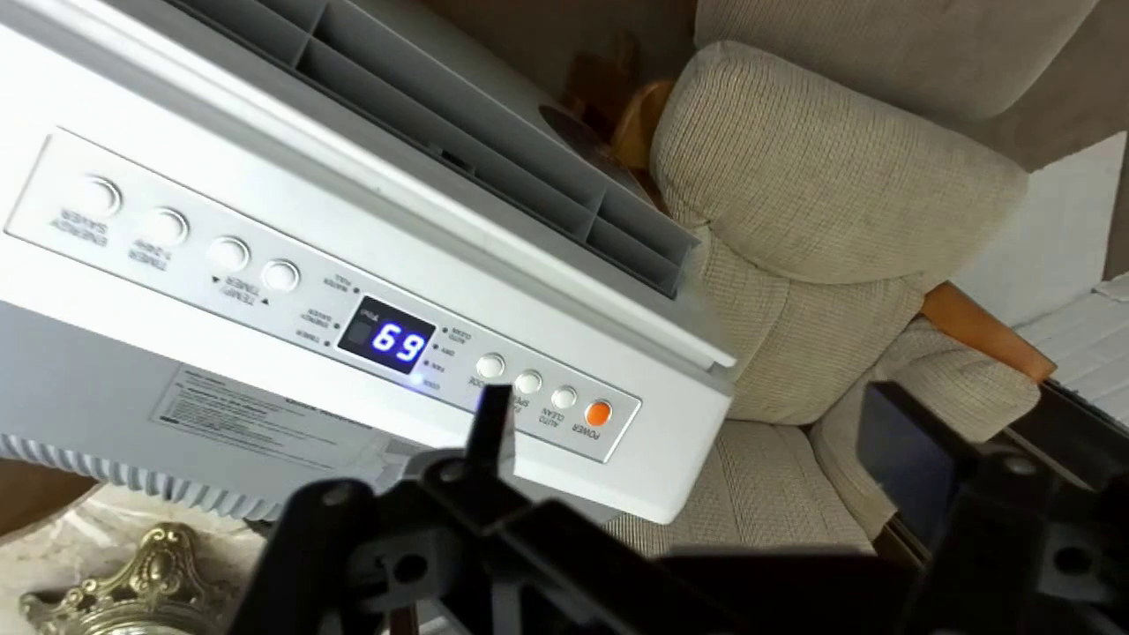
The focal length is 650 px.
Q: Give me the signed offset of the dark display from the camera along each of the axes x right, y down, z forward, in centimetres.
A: (-9.1, 0.9, 32.6)
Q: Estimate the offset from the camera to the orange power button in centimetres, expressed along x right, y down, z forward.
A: (1.8, 5.5, 38.7)
